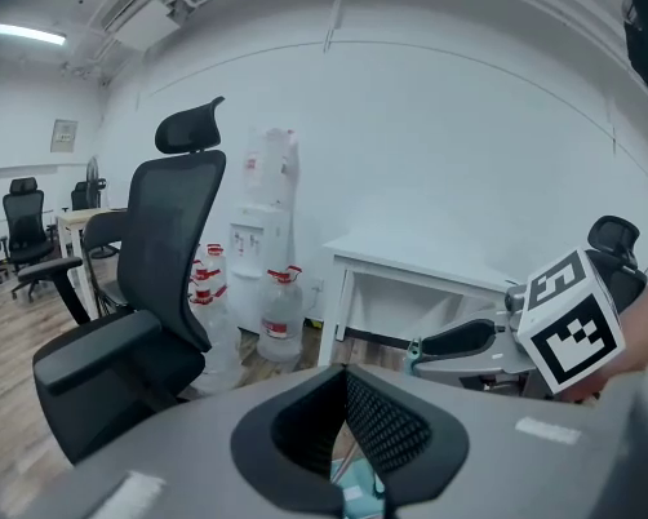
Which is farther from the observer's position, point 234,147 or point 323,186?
point 234,147

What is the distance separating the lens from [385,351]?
4.097 feet

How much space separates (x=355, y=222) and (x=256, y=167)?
0.68 metres

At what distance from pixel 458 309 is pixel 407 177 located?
886 mm

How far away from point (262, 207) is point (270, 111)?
763 millimetres

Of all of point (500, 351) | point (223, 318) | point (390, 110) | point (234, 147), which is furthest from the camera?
point (234, 147)

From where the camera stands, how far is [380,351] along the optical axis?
124.5 centimetres

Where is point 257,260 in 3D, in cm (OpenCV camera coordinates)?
(-39.9, 0.1, 114.8)

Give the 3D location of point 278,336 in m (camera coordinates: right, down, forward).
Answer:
(-0.269, 0.439, 1.061)

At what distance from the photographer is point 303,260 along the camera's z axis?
4.463 ft

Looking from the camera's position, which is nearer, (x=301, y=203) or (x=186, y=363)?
(x=186, y=363)

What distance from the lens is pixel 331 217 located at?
1.25 m

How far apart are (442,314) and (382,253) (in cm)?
83.2

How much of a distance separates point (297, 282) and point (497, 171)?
1412mm

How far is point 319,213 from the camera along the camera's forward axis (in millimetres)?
1267

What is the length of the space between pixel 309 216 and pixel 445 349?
118.8 cm

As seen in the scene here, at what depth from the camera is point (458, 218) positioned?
1020 mm

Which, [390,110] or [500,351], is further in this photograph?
[390,110]

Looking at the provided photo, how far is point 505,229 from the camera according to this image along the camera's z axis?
0.93m

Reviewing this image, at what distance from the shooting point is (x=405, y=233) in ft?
3.73

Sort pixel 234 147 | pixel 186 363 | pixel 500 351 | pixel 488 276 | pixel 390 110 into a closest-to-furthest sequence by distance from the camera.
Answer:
1. pixel 500 351
2. pixel 186 363
3. pixel 488 276
4. pixel 390 110
5. pixel 234 147

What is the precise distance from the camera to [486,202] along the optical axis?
3.104 feet

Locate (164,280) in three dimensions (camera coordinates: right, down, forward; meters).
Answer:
(-0.452, 0.052, 0.473)
